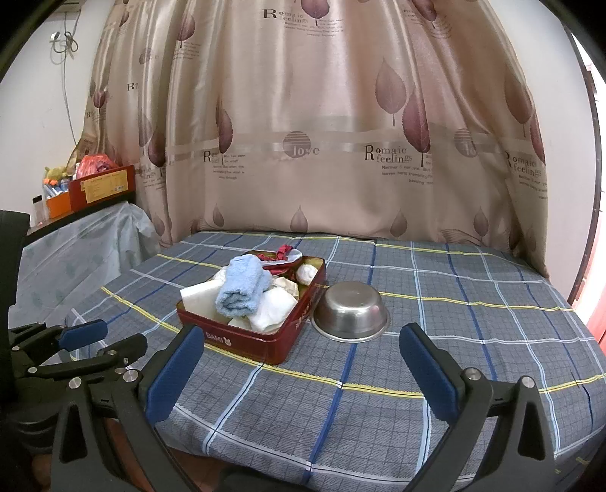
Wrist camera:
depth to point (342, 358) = 27.8 cm
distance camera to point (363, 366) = 26.2 cm
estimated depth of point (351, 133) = 52.5 cm
